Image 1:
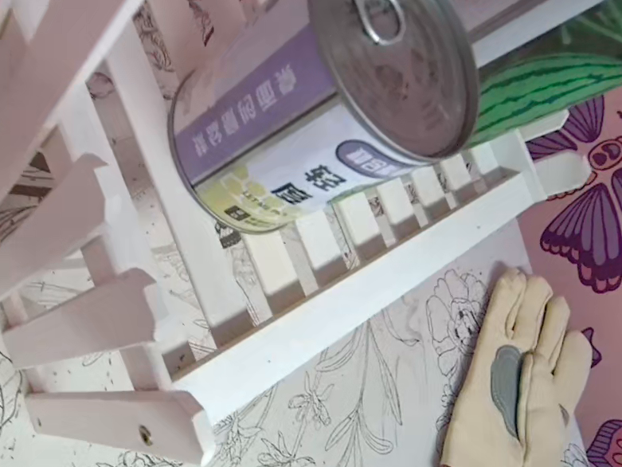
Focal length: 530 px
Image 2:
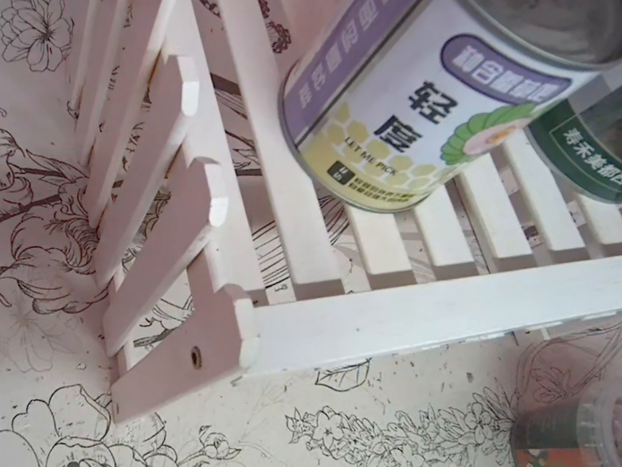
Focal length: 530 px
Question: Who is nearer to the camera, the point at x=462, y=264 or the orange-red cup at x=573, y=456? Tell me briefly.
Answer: It looks like the point at x=462, y=264 is nearer.

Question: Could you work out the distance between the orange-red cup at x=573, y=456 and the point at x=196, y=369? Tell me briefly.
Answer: ~264 millimeters

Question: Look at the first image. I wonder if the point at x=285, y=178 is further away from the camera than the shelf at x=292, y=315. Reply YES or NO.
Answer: NO

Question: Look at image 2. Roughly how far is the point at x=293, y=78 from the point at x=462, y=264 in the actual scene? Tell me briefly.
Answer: I'd say 96 millimeters.

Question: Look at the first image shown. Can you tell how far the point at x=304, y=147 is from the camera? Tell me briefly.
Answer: Roughly 174 millimeters from the viewpoint.

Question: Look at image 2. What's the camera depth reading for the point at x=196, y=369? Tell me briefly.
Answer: 169 millimeters, roughly.

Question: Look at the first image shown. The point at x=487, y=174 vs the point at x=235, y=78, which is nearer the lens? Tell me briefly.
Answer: That would be the point at x=235, y=78.

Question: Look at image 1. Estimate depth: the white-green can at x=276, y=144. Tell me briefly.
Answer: 178 millimeters or so.

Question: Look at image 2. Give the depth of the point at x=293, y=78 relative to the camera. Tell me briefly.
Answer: Roughly 220 millimeters.

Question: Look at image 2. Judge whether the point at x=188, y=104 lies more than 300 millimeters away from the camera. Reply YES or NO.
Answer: NO

